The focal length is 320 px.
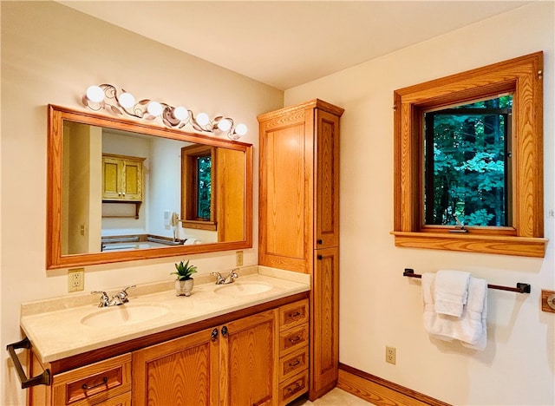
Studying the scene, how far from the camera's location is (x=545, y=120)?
1663 millimetres

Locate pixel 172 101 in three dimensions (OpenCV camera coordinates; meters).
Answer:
(-0.72, -0.69, 2.16)

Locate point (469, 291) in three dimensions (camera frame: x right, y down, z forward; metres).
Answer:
(1.10, 0.51, 1.81)

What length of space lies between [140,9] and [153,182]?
102 cm

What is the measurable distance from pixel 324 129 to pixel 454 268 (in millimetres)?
1280

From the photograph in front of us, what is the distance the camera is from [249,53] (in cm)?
225

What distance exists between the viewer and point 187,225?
227cm

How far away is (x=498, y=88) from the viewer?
1871 mm

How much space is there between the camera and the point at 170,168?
2.20 m

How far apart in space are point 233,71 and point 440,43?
1.49 metres

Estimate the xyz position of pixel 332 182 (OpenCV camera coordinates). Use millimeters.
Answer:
(428, -159, 2451)

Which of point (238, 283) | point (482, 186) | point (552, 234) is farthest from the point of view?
point (238, 283)

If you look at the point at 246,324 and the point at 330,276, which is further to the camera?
the point at 330,276

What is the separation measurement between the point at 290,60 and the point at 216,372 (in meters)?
2.13

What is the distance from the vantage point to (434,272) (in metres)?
2.04

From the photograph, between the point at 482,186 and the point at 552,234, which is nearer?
the point at 552,234

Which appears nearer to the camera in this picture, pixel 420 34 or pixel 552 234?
pixel 552 234

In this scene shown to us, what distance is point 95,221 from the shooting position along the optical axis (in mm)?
1848

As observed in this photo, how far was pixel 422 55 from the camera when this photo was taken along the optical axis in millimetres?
2107

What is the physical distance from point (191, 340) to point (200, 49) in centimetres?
187

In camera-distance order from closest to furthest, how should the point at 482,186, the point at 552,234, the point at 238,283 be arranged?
the point at 552,234 < the point at 482,186 < the point at 238,283

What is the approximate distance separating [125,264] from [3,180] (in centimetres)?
74

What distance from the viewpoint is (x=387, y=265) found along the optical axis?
2262mm
